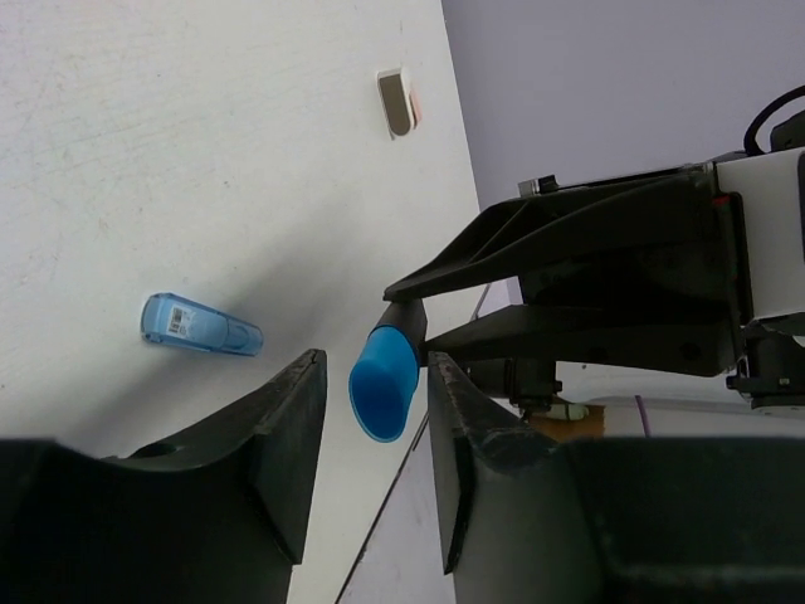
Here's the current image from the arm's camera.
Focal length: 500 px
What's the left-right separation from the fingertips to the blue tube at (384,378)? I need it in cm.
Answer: 0.3 cm to the right
